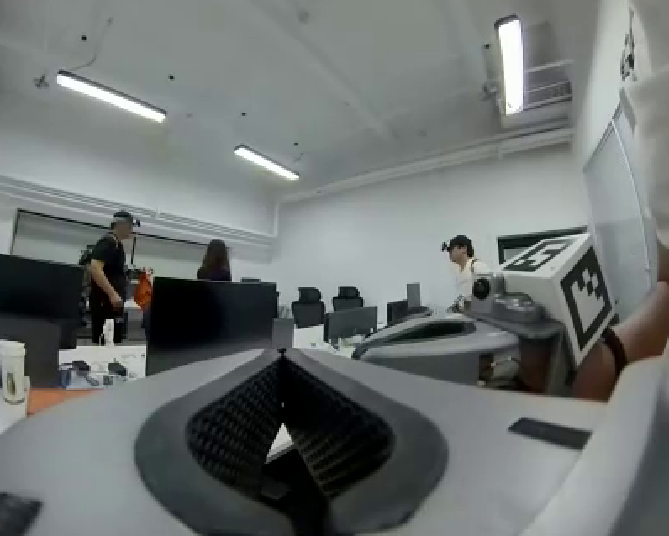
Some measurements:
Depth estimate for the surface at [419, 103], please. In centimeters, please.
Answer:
286.9 centimeters.
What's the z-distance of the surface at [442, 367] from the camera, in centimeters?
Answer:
16.3 centimeters.
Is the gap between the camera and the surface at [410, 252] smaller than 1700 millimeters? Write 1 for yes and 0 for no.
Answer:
0
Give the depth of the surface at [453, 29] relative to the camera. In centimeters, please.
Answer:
179.8 centimeters.
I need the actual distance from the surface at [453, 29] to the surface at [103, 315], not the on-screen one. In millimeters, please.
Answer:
4357 millimeters.
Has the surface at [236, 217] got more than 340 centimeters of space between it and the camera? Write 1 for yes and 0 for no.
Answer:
1
